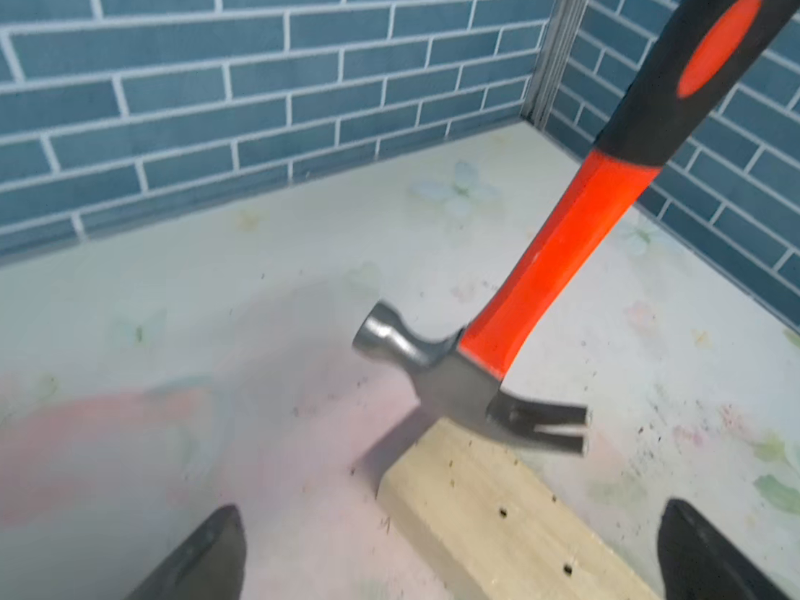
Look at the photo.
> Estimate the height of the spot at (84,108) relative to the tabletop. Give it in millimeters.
102mm
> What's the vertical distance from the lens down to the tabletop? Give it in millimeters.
362mm
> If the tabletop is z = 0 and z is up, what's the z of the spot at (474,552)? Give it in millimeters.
38mm
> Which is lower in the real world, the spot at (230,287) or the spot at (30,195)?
The spot at (230,287)
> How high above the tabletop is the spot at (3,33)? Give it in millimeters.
166mm
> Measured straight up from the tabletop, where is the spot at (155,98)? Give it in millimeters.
99mm
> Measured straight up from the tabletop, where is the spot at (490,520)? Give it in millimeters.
39mm
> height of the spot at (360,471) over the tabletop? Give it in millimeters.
0mm
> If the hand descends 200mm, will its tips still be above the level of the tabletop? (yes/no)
Yes
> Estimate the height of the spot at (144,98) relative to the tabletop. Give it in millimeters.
101mm
